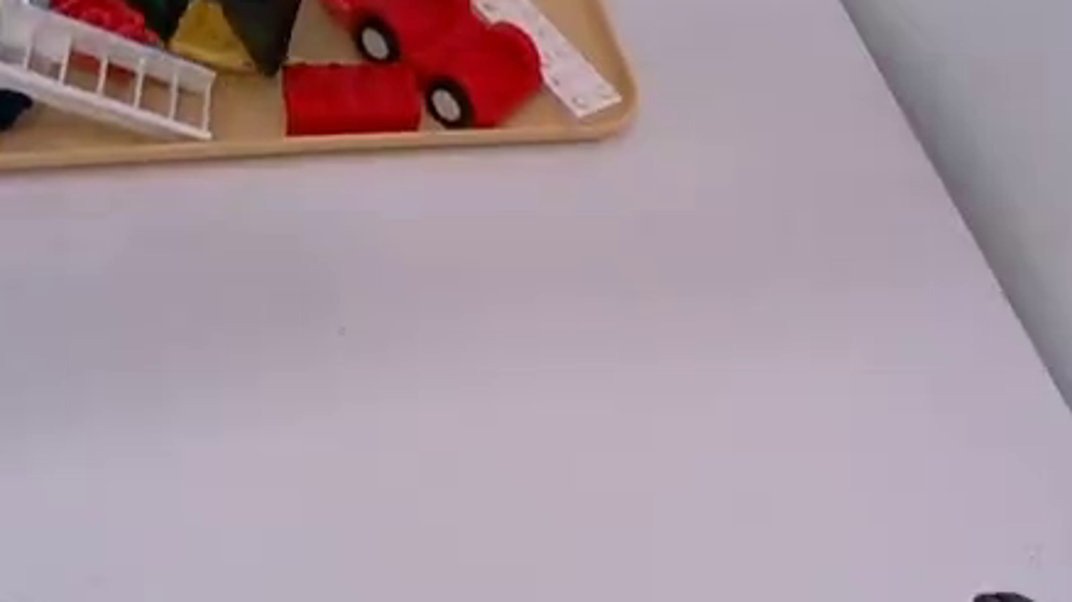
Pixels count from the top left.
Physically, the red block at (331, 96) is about 6 cm in length.
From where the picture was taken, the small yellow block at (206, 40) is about 46 cm away.
